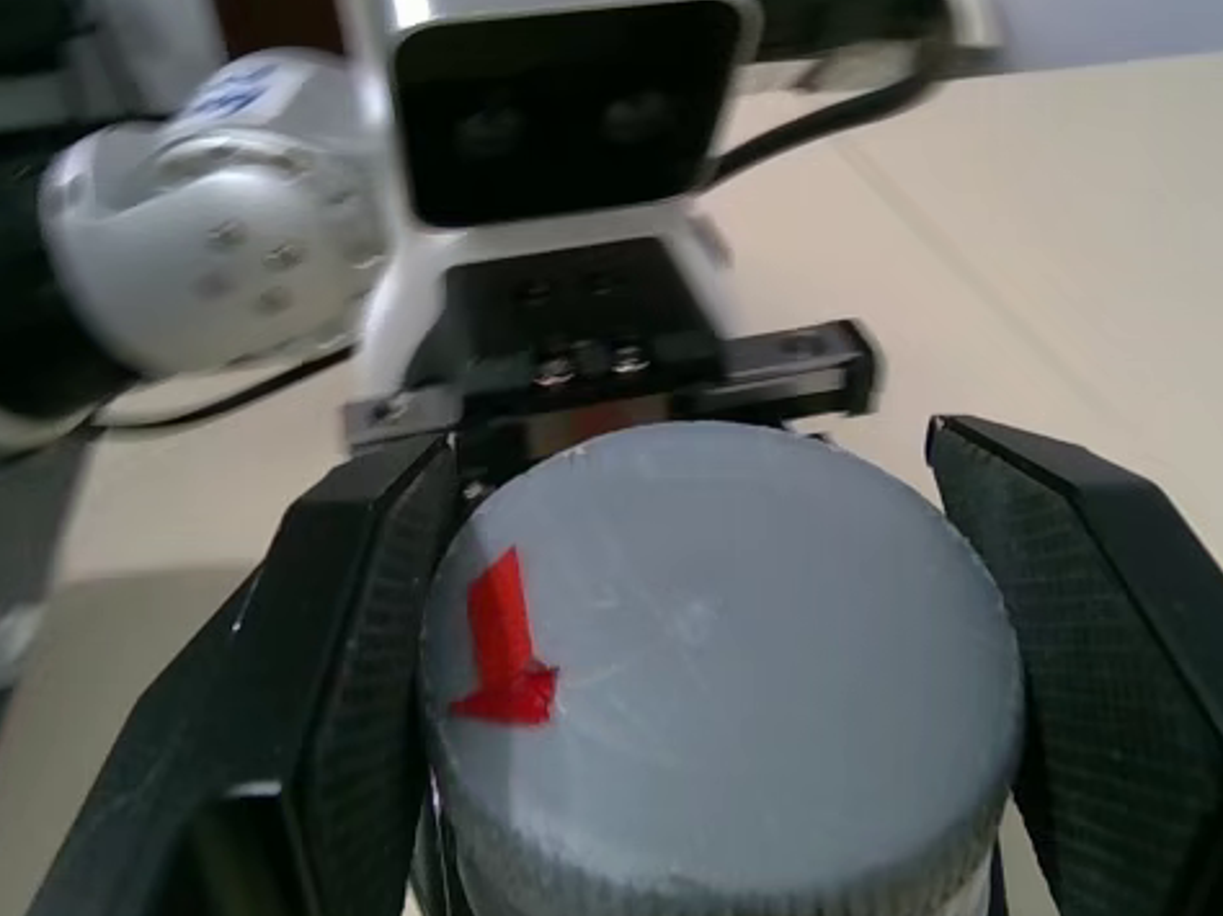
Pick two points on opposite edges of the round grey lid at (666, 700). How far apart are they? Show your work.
True size ~ 4.3 cm
Edges: (424, 700), (1020, 700)
Size in pixels = 1020 - 424 = 596 px
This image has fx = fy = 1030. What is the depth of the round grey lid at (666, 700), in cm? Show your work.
Depth = focal length * true size / size in pixels = 1030 * 4.3 / 596 = 7.4 cm
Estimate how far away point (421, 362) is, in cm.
15.2
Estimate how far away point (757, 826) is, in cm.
6.5
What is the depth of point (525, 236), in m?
0.148
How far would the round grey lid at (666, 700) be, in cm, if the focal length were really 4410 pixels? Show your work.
Depth = focal length * true size / size in pixels = 4410 * 4.3 / 596 = 31.8 cm
